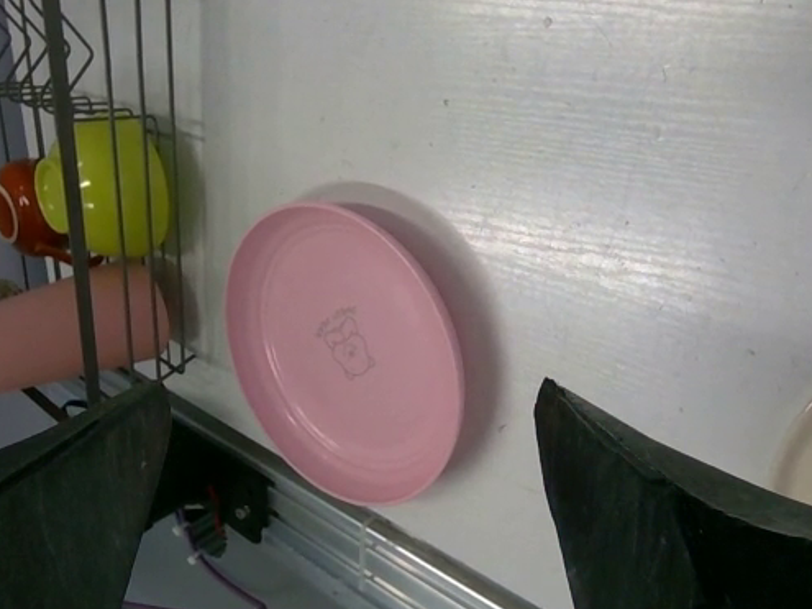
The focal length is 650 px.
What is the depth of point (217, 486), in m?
0.570
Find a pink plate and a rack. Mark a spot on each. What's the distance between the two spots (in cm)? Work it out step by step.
Pink plate: at (346, 353), depth ≈ 42.3 cm
Rack: at (64, 125), depth ≈ 36.1 cm
Offset in the image plane ≈ 20.5 cm
Depth offset = 42.3 − 36.1 = 6.2 cm
Straight-line distance = √(offset in the image plane² + depth offset²) = √(20.5² + 6.2²) = 21.4 cm
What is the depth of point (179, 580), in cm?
69.0
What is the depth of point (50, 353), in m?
0.438
